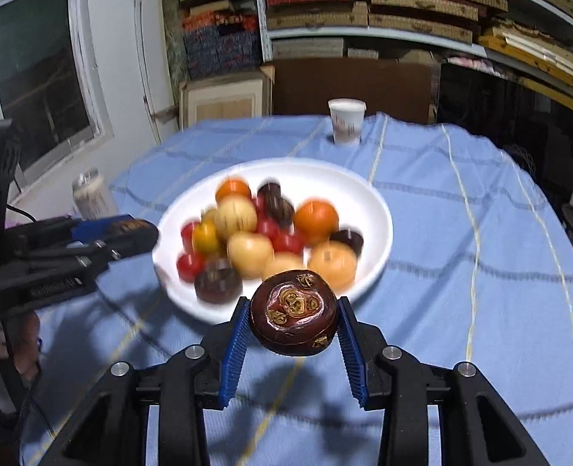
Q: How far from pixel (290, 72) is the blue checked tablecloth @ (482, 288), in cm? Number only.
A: 135.3
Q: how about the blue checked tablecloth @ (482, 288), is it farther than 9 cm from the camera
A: Yep.
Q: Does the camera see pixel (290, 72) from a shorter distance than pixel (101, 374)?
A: Nope.
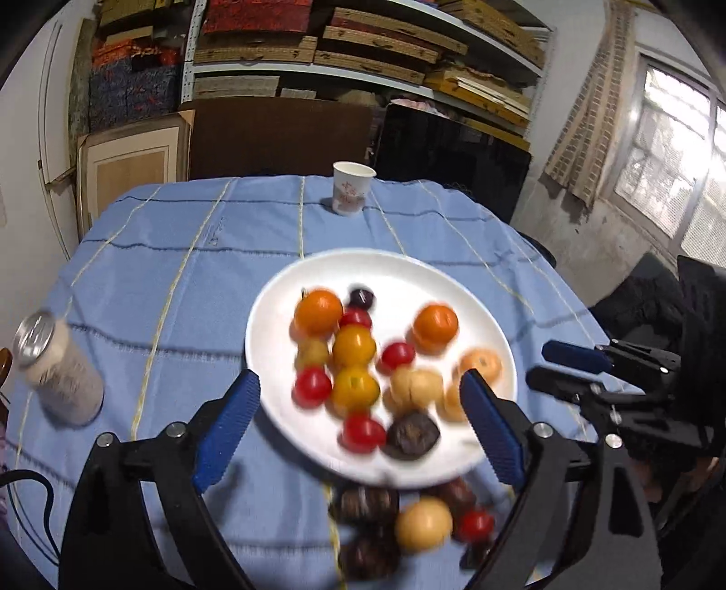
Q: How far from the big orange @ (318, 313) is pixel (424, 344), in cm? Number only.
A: 10.7
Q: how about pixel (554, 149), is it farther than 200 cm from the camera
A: Nope.
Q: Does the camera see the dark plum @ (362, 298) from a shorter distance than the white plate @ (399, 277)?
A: Yep.
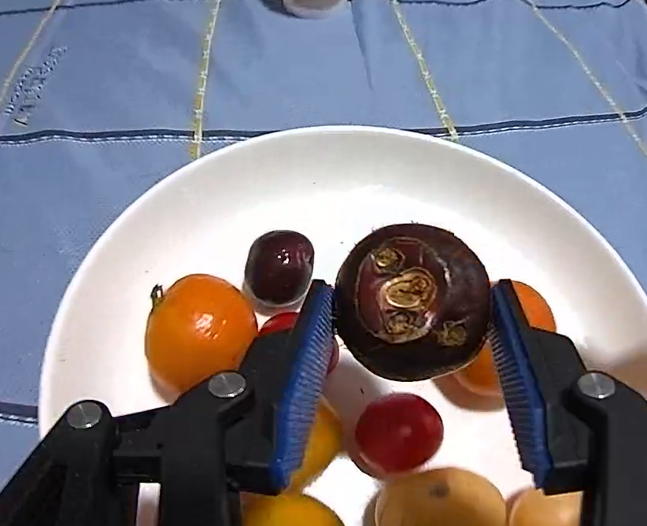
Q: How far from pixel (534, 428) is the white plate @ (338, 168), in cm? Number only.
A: 17.3
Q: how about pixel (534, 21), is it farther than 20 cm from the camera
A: Yep.
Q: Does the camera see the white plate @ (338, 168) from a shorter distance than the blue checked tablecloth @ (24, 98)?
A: Yep.
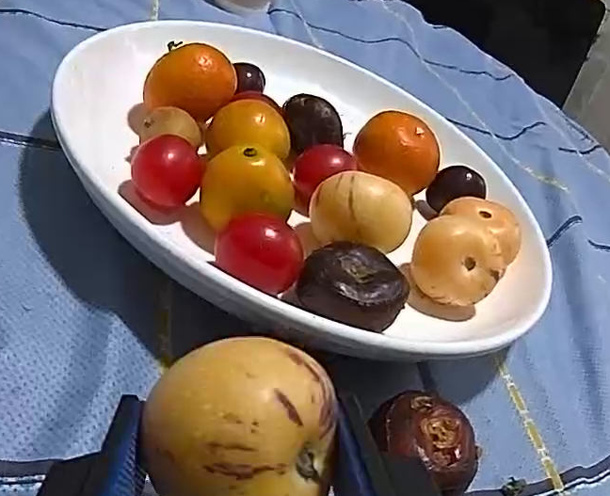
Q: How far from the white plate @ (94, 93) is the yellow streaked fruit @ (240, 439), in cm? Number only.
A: 20.5
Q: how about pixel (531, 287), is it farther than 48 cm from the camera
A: Nope.
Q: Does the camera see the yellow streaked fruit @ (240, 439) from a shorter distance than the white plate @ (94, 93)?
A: Yep.
